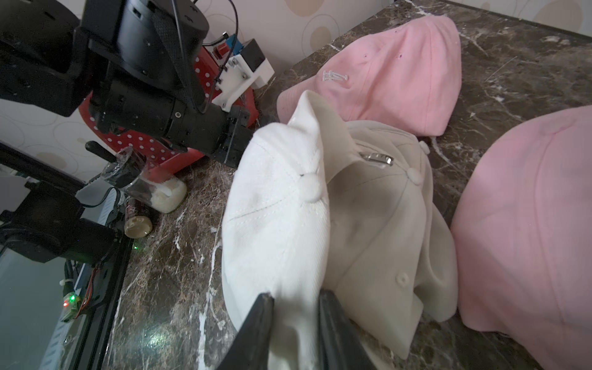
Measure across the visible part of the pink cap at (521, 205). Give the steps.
Real size: about 15.4 cm
Endpoints: (521, 124), (521, 343)
Size in the image = 343 - 124 = 219 px
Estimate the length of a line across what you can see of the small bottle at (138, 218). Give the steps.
Real size: about 4.1 cm
Endpoints: (125, 217), (149, 219)
Size in the image = sqrt((149 - 125)^2 + (219 - 217)^2) = 24 px
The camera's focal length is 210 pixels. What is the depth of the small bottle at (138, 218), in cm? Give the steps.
Distance from the camera = focal length * real size / size in the image = 210 * 4.1 / 24 = 35.9 cm
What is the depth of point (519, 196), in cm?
13.1
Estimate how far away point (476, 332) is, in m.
0.16
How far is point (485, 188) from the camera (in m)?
0.17
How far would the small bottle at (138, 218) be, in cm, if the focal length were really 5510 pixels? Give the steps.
Distance from the camera = focal length * real size / size in the image = 5510 * 4.1 / 24 = 941.3 cm
